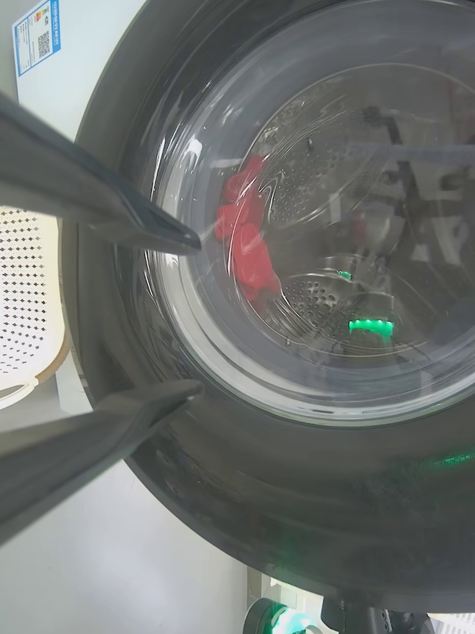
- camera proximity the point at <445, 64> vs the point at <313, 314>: The point at <445, 64>
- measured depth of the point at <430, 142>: 25.5 centimeters
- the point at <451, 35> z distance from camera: 21.3 centimeters
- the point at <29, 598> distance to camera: 53.8 centimeters
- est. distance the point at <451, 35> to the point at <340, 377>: 27.5 centimeters
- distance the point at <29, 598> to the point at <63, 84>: 80.2 centimeters
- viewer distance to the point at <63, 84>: 38.9 centimeters
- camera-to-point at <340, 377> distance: 29.7 centimeters
